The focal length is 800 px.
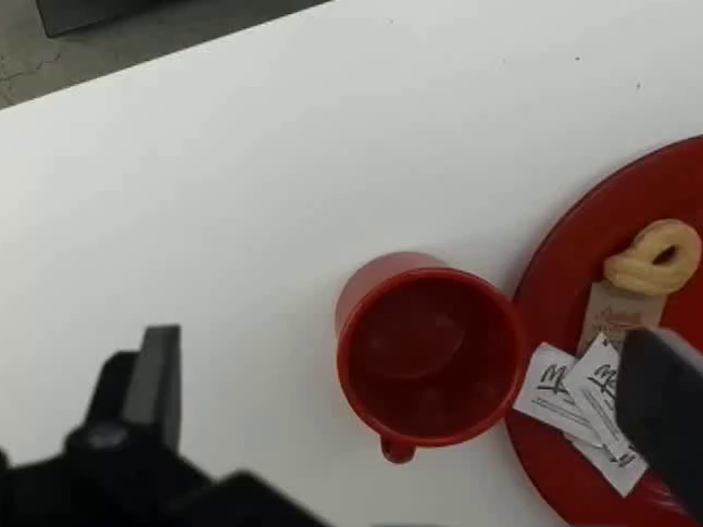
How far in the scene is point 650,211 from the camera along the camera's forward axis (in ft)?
1.511

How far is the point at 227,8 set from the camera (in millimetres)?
1422

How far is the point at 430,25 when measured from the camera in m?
0.450

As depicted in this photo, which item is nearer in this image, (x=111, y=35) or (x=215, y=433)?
(x=215, y=433)

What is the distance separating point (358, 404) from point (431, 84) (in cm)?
18.4

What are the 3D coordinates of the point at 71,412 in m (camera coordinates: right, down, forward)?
(-0.172, 0.092, 0.473)

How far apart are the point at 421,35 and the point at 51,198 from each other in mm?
229

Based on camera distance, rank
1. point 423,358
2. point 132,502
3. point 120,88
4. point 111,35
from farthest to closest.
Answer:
point 111,35 → point 423,358 → point 120,88 → point 132,502

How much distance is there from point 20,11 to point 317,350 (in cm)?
122.4

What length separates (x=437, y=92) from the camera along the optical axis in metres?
0.457

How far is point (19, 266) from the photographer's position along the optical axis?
0.453 m

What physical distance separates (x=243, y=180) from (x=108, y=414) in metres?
0.341

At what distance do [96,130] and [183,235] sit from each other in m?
0.078

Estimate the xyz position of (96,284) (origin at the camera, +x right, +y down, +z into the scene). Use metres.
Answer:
(-0.152, 0.012, 0.459)

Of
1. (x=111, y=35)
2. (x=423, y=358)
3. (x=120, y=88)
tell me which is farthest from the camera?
(x=111, y=35)

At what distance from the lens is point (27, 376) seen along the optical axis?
0.466 m

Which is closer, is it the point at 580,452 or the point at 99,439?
the point at 99,439

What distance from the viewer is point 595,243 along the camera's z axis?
458 millimetres

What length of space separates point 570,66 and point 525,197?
75 mm

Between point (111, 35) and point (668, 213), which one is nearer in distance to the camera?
point (668, 213)

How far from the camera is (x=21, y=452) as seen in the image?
0.475 metres

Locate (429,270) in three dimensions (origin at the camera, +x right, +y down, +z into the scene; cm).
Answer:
(3.7, 0.3, 39.4)

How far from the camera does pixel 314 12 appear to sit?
1.452 ft
